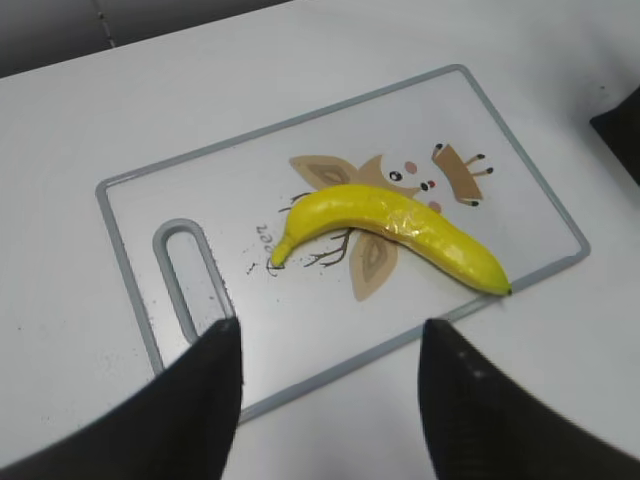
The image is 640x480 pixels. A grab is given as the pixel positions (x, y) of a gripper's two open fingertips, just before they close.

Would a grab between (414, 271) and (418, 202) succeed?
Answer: Yes

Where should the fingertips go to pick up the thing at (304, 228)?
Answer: [[384, 182], [403, 271]]

